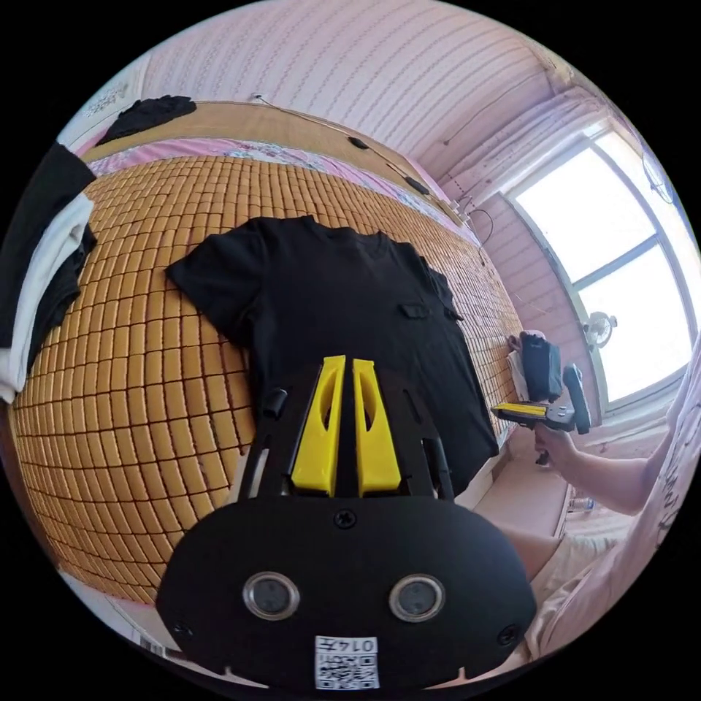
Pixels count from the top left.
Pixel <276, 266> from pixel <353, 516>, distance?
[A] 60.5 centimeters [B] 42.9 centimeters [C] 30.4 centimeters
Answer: C
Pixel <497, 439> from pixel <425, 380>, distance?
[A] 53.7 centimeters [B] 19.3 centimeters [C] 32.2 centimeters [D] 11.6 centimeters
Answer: C
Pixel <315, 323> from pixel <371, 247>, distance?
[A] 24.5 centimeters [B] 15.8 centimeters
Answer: A
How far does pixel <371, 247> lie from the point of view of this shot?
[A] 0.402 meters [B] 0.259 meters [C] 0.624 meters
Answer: A
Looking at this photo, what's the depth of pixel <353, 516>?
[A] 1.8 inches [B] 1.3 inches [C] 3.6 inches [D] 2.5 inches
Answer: A
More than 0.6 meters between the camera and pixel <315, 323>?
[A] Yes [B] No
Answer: B
